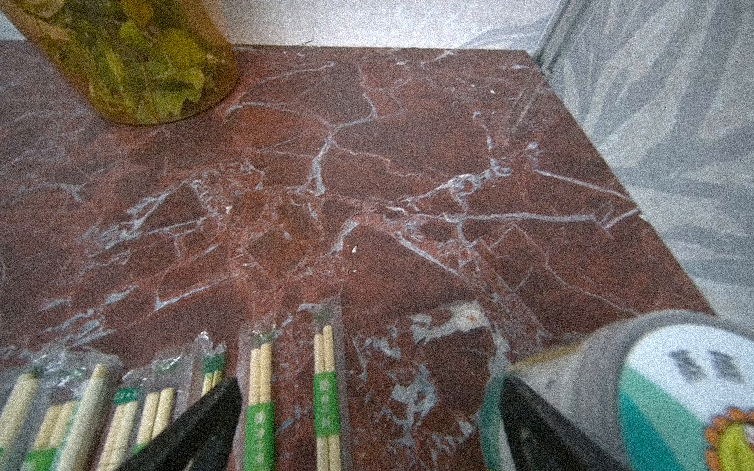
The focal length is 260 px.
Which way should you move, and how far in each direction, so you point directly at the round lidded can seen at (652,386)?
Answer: 8.0 cm to the right / 1.9 cm up.
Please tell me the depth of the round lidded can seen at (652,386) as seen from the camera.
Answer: 7.5 cm.
